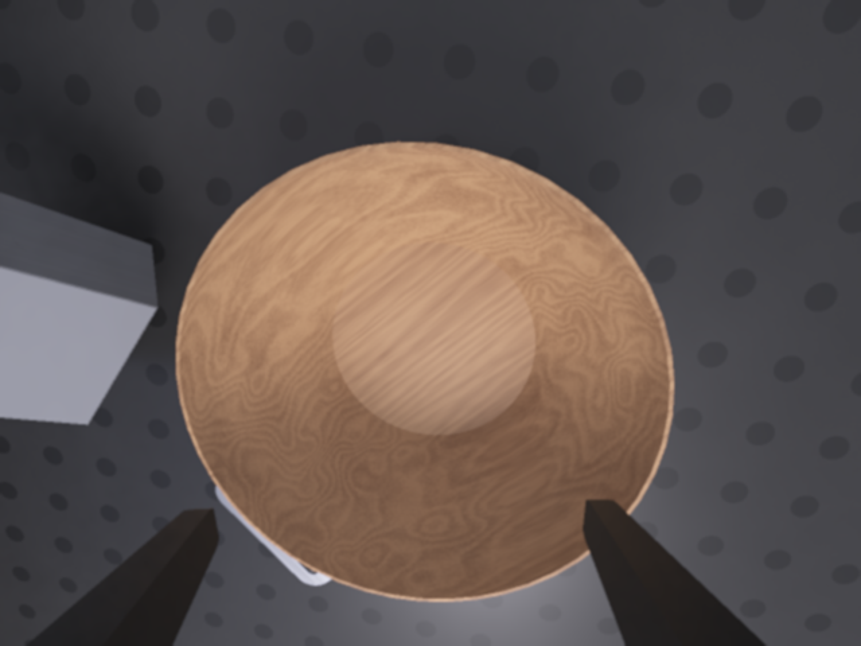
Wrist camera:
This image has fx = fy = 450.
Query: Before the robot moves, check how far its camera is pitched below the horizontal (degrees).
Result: 72
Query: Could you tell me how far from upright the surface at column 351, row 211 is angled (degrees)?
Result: 33
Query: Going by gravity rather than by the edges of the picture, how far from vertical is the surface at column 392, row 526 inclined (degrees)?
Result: 27
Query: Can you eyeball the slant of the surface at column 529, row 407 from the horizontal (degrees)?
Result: 50
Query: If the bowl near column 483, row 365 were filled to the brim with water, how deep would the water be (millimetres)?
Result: 61
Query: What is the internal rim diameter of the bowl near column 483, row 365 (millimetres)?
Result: 160
